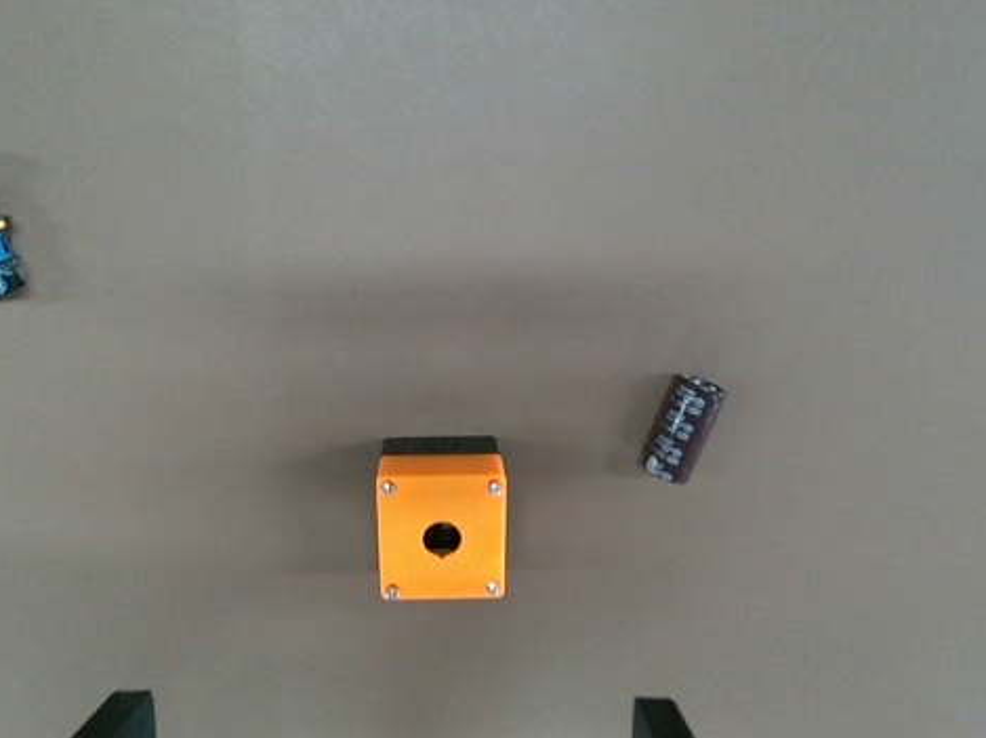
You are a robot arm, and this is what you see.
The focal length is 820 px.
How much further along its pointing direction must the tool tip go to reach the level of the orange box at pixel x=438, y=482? 28.7 centimeters
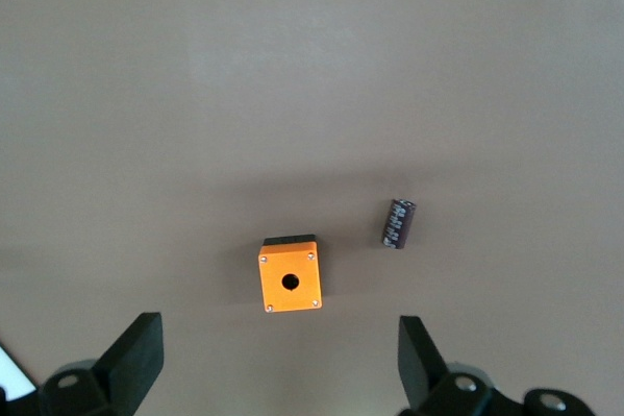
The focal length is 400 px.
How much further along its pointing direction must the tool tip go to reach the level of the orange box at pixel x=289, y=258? 32.7 centimeters
